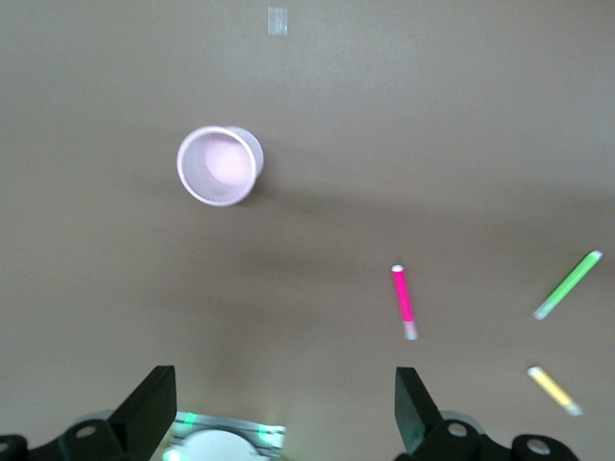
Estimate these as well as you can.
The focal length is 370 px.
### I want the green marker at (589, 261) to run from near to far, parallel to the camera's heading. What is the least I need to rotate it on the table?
About 29 degrees.

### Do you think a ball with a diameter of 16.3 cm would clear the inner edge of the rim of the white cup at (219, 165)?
No.

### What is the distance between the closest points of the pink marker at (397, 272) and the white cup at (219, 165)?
About 24.2 cm.

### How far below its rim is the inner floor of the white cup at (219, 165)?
About 9.2 cm.

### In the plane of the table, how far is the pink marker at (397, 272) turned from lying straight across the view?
About 74 degrees.

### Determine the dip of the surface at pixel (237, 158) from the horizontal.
About 4 degrees.

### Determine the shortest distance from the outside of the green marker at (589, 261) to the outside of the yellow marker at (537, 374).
About 9.3 cm.

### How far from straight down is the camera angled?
About 18 degrees.

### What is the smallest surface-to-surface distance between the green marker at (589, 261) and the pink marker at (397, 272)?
About 18.5 cm.

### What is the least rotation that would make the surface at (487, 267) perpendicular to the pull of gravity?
About 0 degrees.

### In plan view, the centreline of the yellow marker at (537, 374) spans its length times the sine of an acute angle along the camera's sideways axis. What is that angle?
About 48 degrees.

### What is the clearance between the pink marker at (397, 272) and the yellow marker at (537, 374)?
About 20.4 cm.

